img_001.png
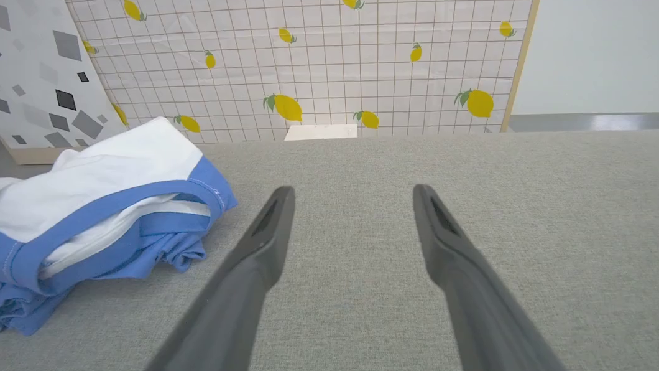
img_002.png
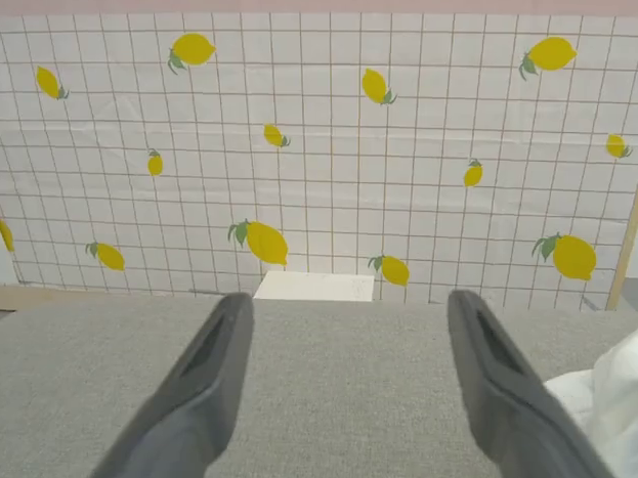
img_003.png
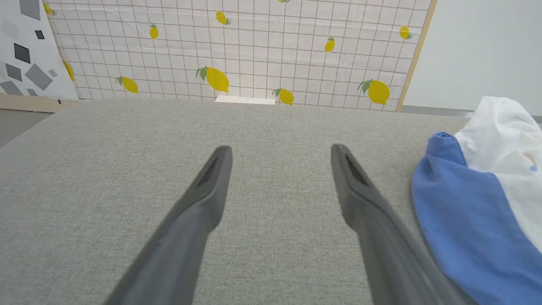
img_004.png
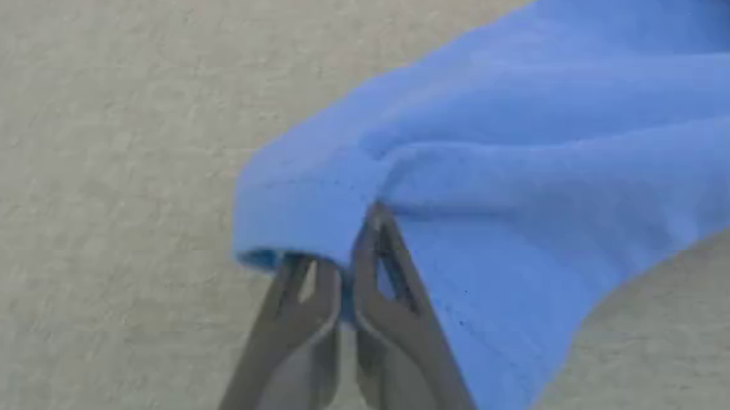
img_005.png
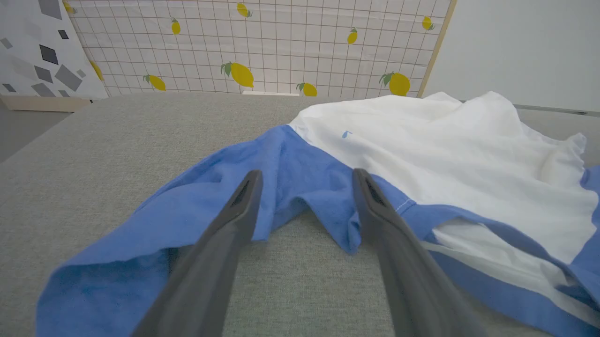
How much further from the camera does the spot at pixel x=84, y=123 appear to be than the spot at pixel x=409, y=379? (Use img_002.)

roughly 593 millimetres

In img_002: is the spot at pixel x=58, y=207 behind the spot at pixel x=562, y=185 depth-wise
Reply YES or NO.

YES

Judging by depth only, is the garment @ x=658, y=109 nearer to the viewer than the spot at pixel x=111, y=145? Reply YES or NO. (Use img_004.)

YES

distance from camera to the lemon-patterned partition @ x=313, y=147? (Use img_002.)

roughly 907 millimetres

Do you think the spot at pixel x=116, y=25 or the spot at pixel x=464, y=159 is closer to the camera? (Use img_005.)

the spot at pixel x=464, y=159

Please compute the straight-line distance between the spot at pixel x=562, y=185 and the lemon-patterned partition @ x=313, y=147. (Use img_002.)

roughly 446 millimetres

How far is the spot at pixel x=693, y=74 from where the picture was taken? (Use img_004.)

roughly 179 millimetres

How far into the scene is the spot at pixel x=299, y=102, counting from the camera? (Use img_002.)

roughly 879 millimetres

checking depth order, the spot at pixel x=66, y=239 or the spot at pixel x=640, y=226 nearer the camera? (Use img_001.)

the spot at pixel x=66, y=239

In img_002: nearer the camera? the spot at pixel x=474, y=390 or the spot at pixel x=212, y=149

the spot at pixel x=474, y=390

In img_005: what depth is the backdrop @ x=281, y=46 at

roughly 776 millimetres

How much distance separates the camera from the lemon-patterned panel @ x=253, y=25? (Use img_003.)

roughly 784 millimetres

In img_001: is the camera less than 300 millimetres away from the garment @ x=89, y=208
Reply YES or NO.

YES

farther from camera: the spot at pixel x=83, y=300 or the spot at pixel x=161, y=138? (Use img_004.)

the spot at pixel x=161, y=138

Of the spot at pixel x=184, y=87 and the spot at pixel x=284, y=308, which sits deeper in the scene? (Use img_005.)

the spot at pixel x=184, y=87

